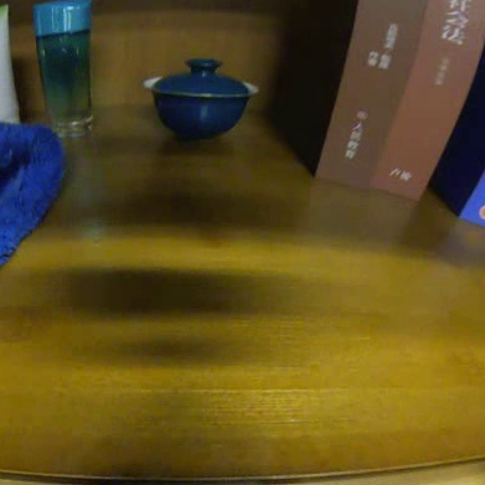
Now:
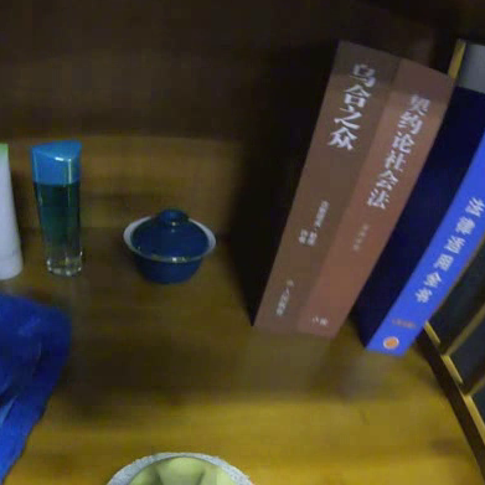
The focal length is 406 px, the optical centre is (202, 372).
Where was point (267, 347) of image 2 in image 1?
[336, 197]
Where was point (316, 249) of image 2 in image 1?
[391, 78]
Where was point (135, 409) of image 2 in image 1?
[152, 253]
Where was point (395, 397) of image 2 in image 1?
out of view
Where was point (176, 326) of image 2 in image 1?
[213, 174]
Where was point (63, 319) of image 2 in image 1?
[54, 142]
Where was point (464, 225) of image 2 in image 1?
out of view
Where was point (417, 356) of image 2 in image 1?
out of view
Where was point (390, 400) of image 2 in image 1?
out of view
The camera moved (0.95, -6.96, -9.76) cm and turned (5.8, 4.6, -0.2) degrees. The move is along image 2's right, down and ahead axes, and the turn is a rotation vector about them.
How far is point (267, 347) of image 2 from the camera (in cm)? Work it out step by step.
Match in image 1: (336, 197)
Lens distortion: too large to triangulate
Estimated depth ≈ 32.1 cm
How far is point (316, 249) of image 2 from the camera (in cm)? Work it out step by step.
Match in image 1: (391, 78)
Lens distortion: too large to triangulate
Estimated depth ≈ 26.2 cm
